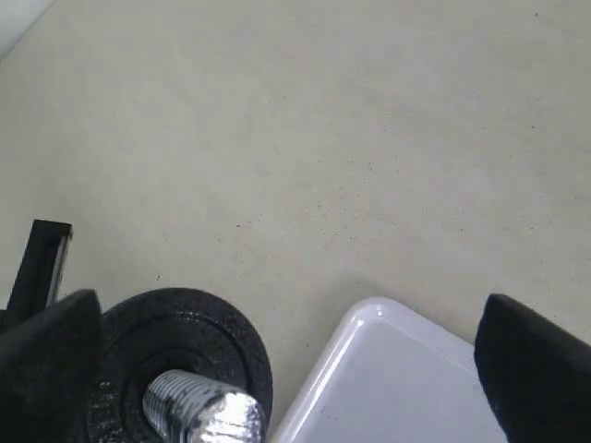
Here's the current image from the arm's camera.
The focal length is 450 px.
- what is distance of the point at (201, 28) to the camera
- 23.6 inches
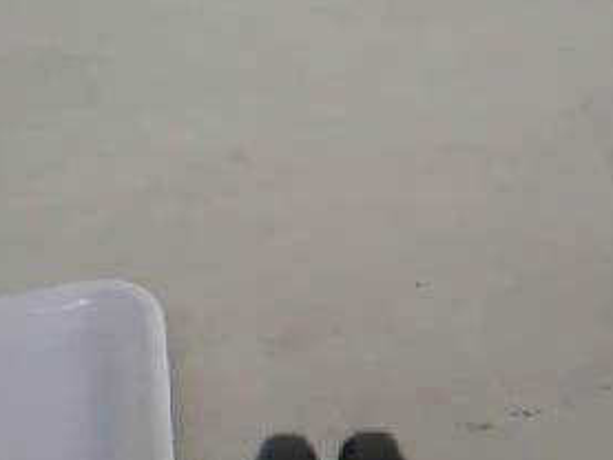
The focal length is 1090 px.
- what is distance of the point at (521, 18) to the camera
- 21.8 inches
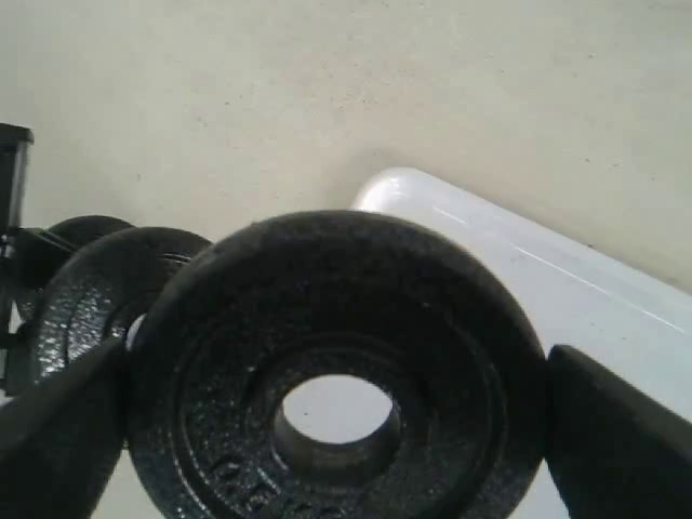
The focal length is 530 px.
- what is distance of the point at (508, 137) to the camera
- 12.5 inches
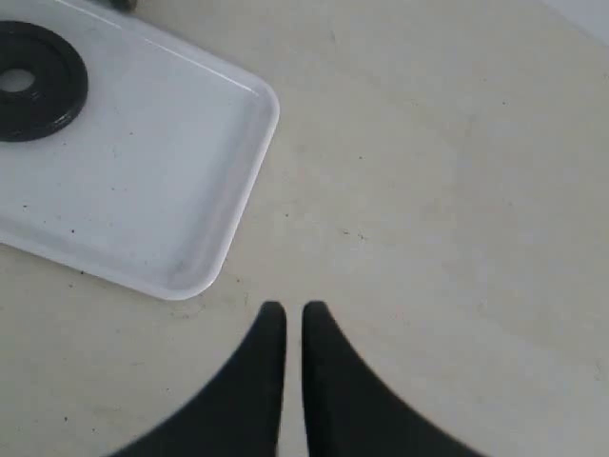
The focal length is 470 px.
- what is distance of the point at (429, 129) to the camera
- 17.4 inches
